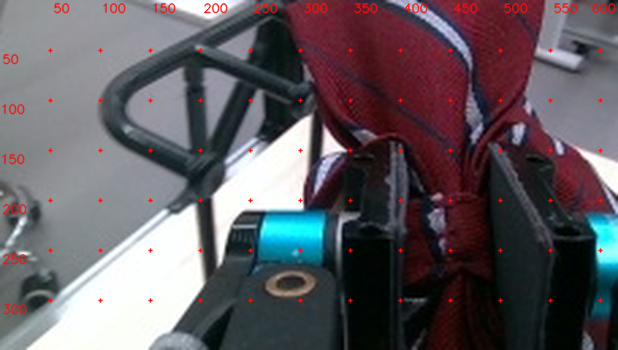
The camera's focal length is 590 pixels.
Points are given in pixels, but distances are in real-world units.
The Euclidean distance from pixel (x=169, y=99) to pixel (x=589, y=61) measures 134 cm.
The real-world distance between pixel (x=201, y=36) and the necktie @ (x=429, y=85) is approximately 13 cm.
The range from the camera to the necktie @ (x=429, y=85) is 11 cm.
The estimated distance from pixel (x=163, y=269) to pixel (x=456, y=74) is 33 cm.
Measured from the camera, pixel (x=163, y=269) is 40 cm away.
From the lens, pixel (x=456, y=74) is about 11 cm away.
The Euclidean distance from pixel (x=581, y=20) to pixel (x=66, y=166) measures 177 cm.
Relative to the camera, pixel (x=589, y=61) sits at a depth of 186 cm.
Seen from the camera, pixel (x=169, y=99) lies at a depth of 163 cm.
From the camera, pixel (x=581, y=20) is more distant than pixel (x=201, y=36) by 184 cm.
